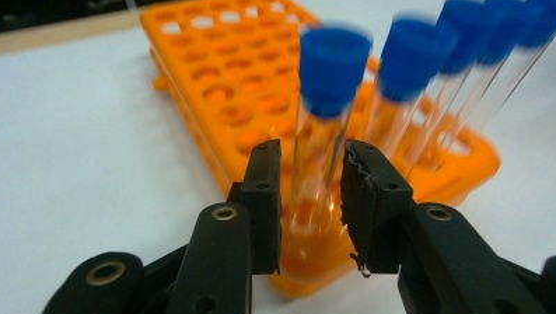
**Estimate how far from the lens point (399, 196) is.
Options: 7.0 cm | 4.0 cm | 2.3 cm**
7.0 cm

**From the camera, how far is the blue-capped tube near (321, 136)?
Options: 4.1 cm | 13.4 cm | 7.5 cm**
7.5 cm

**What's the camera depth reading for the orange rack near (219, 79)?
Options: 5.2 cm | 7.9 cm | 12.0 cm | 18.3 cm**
18.3 cm

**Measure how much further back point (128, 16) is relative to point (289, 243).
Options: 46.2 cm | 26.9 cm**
26.9 cm

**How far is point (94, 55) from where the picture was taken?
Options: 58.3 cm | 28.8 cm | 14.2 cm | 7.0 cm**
28.8 cm

